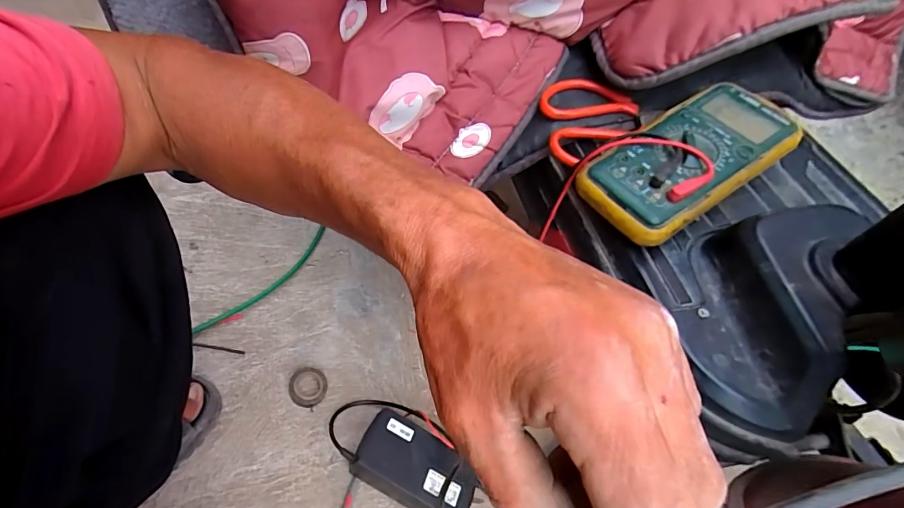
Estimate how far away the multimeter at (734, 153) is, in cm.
38.6
